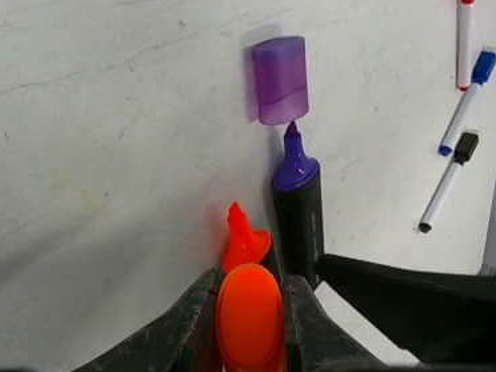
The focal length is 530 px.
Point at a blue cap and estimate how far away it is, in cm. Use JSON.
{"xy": [487, 60], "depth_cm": 44.3}
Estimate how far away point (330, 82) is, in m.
0.261
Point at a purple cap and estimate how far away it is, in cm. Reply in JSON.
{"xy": [276, 58], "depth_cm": 20.1}
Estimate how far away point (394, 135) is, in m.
0.344
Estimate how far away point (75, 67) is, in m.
0.148
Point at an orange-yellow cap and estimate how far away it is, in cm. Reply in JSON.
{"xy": [250, 315], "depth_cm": 10.8}
